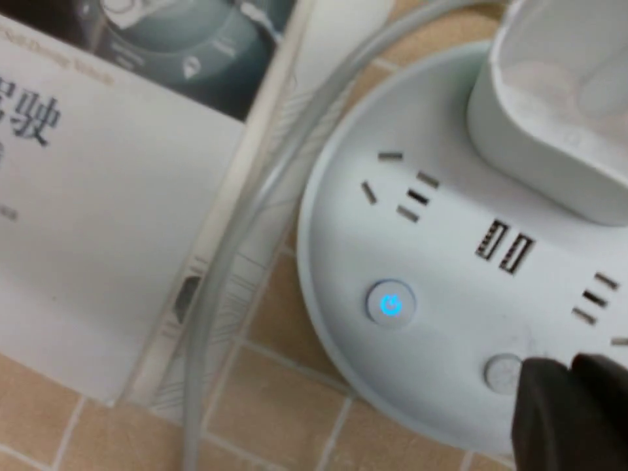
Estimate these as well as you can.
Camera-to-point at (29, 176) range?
20.4 centimeters.
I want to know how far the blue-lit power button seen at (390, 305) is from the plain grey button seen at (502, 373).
4.6 centimeters.
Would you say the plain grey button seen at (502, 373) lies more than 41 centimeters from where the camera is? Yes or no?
No.
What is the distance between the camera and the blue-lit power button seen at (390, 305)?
21.0 centimeters.
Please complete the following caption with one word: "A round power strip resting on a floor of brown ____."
Tiles
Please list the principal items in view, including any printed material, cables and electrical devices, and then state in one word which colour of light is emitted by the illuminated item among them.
Blue
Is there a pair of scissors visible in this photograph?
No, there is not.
